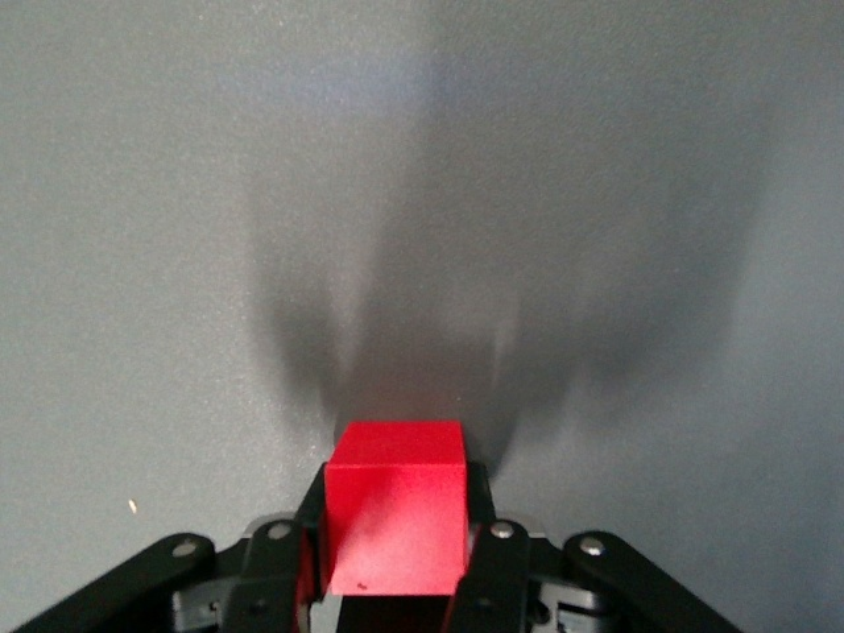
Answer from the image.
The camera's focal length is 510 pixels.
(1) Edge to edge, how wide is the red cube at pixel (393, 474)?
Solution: 3.5 cm
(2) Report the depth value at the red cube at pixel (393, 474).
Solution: 13.0 cm
